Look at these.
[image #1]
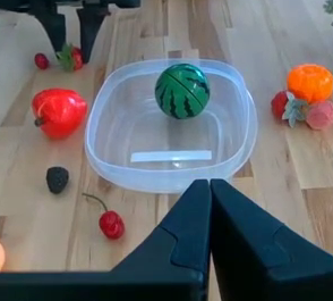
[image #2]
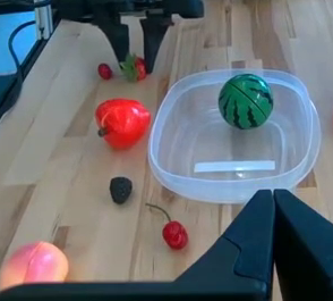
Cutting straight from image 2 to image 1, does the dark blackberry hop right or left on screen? left
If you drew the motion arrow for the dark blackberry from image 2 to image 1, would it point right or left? left
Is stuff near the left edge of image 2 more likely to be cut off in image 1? yes
